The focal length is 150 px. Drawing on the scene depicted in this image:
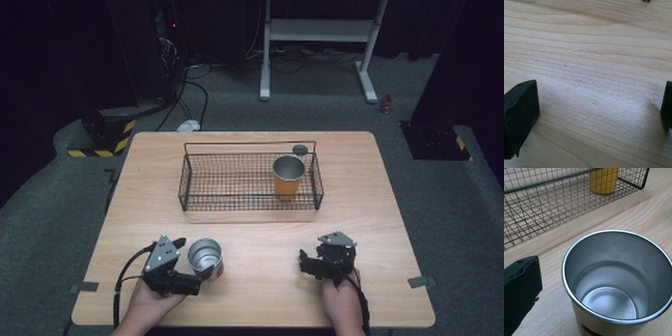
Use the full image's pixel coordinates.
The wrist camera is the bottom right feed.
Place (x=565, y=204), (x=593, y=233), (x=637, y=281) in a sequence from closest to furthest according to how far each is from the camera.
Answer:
1. (x=593, y=233)
2. (x=637, y=281)
3. (x=565, y=204)

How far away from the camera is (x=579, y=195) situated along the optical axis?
1.112ft

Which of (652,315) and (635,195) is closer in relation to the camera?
(652,315)

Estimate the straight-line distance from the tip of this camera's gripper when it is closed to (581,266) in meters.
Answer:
0.035

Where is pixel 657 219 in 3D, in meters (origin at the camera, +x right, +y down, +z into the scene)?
(0.136, -0.063, 0.286)

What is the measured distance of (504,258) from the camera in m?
0.217

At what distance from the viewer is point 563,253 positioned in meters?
0.224

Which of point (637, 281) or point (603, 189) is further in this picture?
point (603, 189)

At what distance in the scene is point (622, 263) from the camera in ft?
0.489

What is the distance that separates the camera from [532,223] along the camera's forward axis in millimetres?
270

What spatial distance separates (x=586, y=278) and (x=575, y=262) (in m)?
0.032

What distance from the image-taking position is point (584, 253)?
0.131m

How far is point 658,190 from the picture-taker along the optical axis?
369 millimetres

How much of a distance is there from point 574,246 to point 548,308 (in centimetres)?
9.2

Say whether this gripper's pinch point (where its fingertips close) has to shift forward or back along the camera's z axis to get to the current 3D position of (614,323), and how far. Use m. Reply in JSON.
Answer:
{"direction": "back", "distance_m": 0.031}

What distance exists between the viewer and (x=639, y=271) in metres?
0.141

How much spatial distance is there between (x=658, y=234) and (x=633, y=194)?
0.145m

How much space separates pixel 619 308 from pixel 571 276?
0.067 metres

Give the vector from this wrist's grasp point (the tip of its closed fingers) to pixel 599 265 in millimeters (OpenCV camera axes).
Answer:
(-7, 6, 39)

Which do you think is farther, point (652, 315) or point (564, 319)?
point (564, 319)

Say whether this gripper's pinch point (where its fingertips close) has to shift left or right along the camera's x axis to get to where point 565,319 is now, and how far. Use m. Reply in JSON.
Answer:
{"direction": "left", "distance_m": 0.042}

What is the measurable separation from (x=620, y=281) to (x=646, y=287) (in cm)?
3.0

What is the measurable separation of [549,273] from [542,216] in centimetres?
12.8

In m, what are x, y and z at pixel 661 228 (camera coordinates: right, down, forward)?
(0.135, -0.043, 0.267)

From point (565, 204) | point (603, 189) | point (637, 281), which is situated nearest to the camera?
point (637, 281)

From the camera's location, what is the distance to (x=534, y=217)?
0.279 m

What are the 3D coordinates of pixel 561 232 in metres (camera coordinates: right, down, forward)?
(-0.044, -0.032, 0.255)
